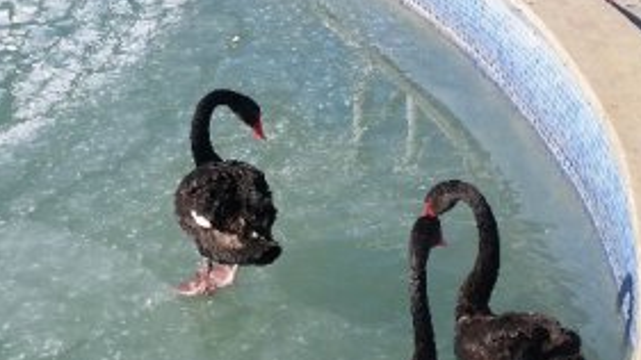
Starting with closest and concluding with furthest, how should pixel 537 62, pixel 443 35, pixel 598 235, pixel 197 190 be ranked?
pixel 197 190 < pixel 598 235 < pixel 537 62 < pixel 443 35

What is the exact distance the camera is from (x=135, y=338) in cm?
441

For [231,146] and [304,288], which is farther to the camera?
[231,146]

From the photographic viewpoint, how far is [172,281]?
15.8 ft

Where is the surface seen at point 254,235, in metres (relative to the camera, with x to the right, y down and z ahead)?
(-0.25, 0.21, 4.35)

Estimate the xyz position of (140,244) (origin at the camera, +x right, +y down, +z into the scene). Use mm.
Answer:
(-787, 283, 5080)

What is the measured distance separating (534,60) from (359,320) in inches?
100

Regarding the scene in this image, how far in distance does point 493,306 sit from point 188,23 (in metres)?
3.81

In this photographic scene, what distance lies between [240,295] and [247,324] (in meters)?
0.22

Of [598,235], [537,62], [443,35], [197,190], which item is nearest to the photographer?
[197,190]

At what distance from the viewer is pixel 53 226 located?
5.20m

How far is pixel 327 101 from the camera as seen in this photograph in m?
6.68

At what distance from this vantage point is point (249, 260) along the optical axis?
14.3ft

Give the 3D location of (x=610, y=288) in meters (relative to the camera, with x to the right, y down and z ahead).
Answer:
(1.19, 0.44, 4.93)

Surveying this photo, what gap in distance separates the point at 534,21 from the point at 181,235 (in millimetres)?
2522

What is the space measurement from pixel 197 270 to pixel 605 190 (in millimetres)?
1812

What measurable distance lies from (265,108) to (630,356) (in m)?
2.81

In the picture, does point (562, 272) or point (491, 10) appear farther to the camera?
point (491, 10)

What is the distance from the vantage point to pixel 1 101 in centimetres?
654

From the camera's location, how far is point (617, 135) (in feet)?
16.2

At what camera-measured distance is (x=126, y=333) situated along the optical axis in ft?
14.6

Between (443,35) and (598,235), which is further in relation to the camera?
(443,35)

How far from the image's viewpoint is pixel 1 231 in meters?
5.16
